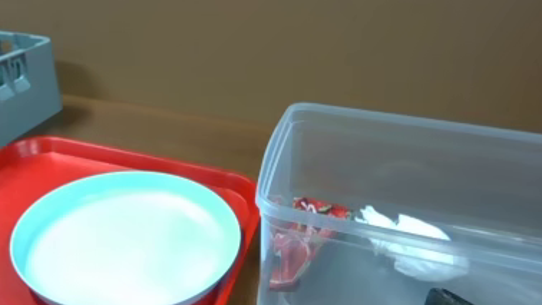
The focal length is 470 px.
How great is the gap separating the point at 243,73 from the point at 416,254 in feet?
1.303

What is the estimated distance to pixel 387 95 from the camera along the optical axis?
1.962 feet

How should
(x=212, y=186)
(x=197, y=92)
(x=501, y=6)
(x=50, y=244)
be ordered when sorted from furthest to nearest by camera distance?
1. (x=197, y=92)
2. (x=501, y=6)
3. (x=212, y=186)
4. (x=50, y=244)

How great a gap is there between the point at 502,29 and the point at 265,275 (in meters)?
0.402

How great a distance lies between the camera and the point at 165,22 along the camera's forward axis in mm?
602

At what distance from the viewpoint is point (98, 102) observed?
65.5 cm

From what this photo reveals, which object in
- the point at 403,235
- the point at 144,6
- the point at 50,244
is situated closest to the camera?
the point at 403,235

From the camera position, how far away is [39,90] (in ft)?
1.853

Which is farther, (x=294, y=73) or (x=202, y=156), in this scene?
(x=294, y=73)

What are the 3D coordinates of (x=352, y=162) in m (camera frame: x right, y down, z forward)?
(0.071, 0.009, 0.438)

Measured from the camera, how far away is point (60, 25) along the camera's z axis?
62.9 centimetres

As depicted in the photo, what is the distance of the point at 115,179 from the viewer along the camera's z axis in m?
0.441

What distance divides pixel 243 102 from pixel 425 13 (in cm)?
24.3

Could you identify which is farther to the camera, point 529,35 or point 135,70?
point 135,70

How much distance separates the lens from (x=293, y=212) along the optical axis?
0.920ft

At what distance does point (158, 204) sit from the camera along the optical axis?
43.2cm

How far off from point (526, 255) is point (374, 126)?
0.545 ft

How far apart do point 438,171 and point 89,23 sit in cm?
48.3

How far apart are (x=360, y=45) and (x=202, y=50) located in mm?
200

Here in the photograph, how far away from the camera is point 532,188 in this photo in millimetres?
428

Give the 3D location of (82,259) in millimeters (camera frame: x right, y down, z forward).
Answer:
(-151, 87, 357)

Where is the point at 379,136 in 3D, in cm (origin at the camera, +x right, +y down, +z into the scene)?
(9.2, -1.4, 42.5)

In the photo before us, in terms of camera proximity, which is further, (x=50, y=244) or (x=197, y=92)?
(x=197, y=92)
